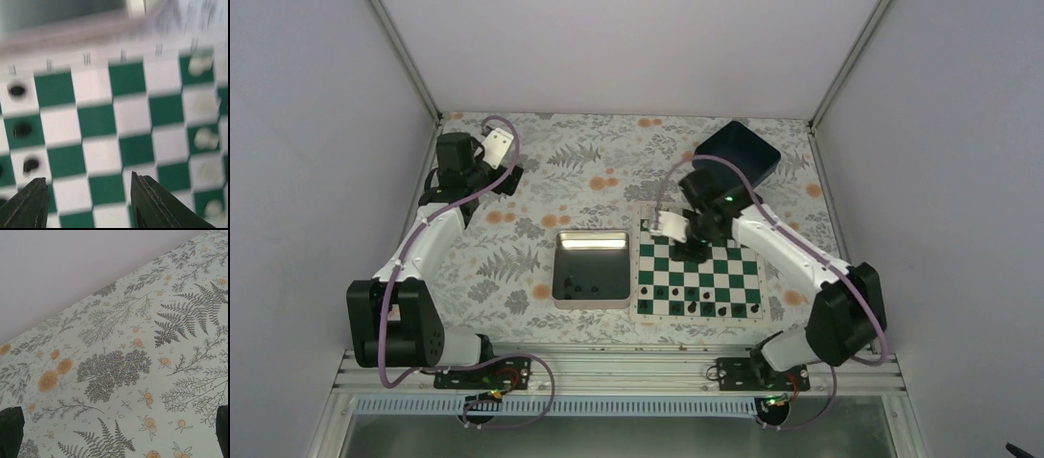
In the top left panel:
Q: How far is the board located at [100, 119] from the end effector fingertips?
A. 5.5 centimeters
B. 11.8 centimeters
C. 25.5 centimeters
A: B
